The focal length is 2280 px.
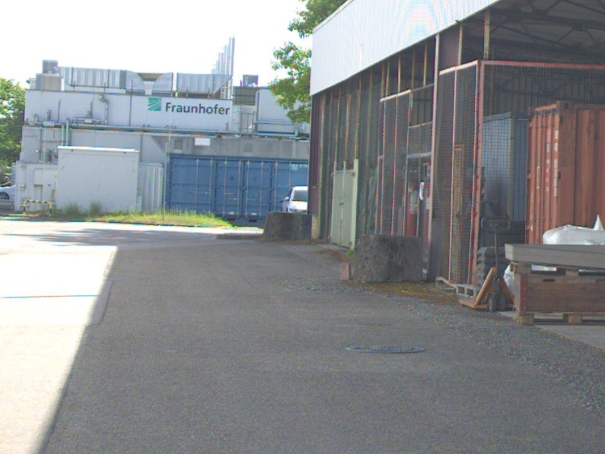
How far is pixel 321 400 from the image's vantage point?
16.1m

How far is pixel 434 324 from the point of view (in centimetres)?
2506

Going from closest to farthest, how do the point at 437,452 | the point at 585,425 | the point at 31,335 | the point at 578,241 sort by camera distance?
1. the point at 437,452
2. the point at 585,425
3. the point at 31,335
4. the point at 578,241

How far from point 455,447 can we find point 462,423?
147 cm

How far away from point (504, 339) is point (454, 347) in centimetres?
173

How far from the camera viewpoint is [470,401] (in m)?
16.1

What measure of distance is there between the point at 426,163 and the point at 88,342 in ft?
69.3

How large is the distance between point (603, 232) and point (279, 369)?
33.5ft

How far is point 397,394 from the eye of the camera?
16659 mm

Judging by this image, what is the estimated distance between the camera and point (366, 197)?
53276mm

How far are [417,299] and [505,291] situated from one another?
2162mm

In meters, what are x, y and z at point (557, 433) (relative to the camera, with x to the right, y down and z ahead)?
(1.58, 1.27, 14.09)

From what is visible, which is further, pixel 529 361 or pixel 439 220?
pixel 439 220

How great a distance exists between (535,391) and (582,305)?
7883 millimetres

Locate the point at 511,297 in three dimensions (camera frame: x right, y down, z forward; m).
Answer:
(2.52, 0.84, 27.44)

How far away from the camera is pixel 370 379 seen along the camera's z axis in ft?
58.4

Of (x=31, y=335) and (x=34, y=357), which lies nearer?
(x=34, y=357)

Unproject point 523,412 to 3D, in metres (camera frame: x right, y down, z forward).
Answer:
(1.50, 1.25, 15.41)

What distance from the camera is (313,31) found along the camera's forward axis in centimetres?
7232

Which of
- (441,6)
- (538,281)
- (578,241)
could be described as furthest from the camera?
(441,6)

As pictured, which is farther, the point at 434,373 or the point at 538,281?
the point at 538,281

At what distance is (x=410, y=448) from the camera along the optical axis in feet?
43.4

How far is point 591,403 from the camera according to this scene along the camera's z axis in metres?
16.1
